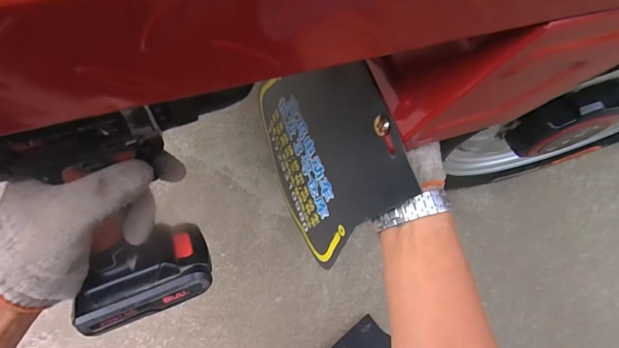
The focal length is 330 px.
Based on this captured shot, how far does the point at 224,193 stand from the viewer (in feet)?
2.180

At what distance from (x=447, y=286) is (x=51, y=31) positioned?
0.829 feet

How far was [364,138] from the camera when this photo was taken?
0.855ft

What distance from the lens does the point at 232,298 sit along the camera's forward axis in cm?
59.5

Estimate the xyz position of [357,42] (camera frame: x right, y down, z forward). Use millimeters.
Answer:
(18, -49, 124)

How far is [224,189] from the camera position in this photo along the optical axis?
0.666 m

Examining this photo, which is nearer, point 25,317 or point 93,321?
point 25,317

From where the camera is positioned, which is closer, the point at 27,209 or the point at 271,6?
the point at 271,6

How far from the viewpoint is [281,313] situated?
591 mm

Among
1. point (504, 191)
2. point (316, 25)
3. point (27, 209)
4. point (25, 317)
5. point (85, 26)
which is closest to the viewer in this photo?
point (85, 26)

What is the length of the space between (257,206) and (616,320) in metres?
0.673

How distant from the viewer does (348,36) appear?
0.121 metres

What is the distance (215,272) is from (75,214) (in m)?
0.429

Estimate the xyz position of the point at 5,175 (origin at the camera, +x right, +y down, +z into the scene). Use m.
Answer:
(-0.181, 0.001, 0.196)

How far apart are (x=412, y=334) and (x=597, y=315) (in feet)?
1.864

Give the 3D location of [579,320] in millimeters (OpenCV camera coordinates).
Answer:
(472, 255, 576)

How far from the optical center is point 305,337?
57.4cm

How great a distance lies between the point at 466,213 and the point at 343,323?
1.025ft

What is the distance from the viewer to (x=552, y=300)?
0.591 meters

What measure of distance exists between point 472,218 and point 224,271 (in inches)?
18.89

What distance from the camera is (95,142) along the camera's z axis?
205mm

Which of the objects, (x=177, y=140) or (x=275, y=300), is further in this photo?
(x=177, y=140)

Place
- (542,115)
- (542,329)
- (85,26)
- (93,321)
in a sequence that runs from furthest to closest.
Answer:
(542,329) > (542,115) > (93,321) > (85,26)
